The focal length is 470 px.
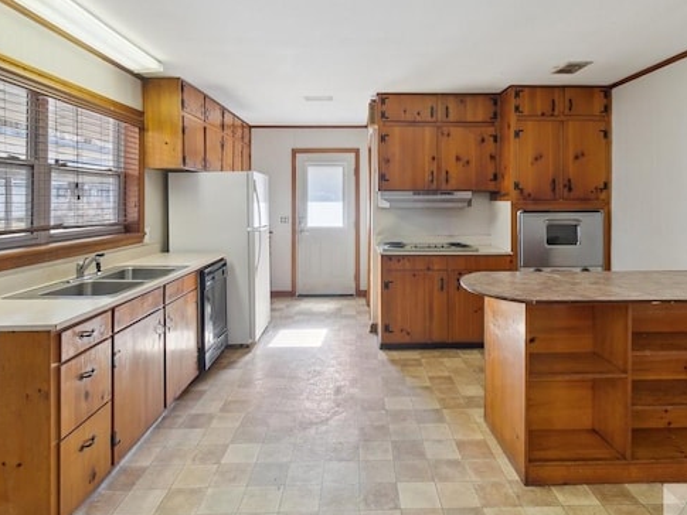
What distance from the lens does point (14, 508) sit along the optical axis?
1893 mm

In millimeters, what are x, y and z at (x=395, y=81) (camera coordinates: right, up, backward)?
(460, 1544, -4067)

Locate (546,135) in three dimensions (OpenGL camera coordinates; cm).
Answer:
(186, 112, -424)

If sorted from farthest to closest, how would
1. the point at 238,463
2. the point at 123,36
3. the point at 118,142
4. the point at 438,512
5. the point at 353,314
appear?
1. the point at 353,314
2. the point at 118,142
3. the point at 123,36
4. the point at 238,463
5. the point at 438,512

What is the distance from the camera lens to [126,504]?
86.3 inches

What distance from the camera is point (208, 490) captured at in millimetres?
2287

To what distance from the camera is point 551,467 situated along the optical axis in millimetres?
2272

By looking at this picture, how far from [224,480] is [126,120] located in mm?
2754

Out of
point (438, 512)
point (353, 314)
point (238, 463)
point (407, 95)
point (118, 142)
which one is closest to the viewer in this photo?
point (438, 512)

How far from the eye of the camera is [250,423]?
2963 mm

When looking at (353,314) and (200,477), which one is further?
(353,314)

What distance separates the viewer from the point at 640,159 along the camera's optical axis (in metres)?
3.78

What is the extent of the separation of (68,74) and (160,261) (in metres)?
1.45

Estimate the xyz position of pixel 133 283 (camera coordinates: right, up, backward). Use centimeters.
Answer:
(-128, -16, -292)

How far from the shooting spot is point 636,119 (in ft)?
12.6

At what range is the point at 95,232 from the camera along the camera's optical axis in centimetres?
342

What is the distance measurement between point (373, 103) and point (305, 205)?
2.29 m

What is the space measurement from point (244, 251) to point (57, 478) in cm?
262

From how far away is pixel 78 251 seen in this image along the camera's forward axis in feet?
10.1

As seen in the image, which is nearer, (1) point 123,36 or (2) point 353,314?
(1) point 123,36

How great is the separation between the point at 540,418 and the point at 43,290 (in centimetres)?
278

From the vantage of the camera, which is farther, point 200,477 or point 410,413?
point 410,413

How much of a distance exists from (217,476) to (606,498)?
1.85 metres
